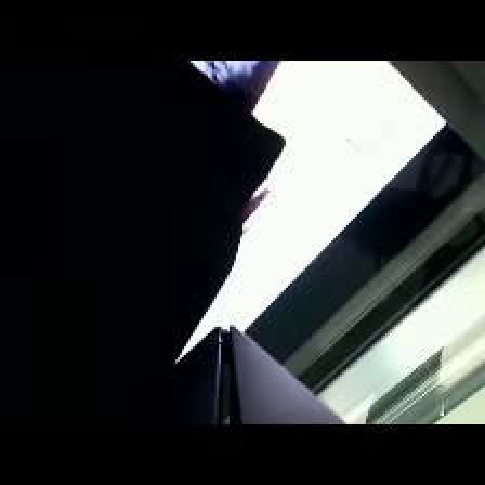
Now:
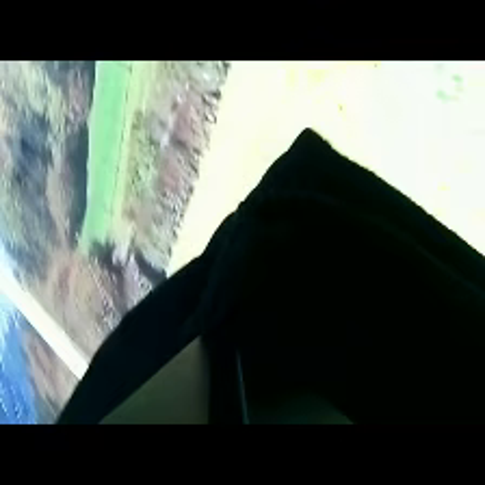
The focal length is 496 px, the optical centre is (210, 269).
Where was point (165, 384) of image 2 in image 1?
on the gripper
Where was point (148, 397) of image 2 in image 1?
on the gripper
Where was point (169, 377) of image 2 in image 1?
on the gripper
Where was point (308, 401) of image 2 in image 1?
on the gripper
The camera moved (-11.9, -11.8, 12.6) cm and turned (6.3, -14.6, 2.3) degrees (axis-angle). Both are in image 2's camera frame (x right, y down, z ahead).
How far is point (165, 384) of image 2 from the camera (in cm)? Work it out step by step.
Same point in image 1: it moves with the camera, so can't triangulate
Estimated depth ≈ 12.3 cm
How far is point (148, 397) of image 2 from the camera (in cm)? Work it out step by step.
Same point in image 1: it moves with the camera, so can't triangulate
Estimated depth ≈ 11.7 cm
